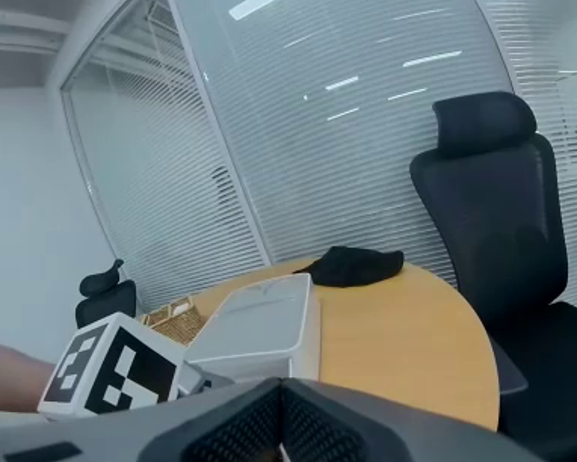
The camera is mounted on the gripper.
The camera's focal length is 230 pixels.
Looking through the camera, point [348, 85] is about 27.8 inches away.
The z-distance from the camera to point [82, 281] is 40.0 inches.
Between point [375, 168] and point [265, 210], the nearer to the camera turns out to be point [375, 168].
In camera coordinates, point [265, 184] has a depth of 34.7 inches.
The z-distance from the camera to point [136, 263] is 48.6 inches.
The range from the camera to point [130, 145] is 41.1 inches.
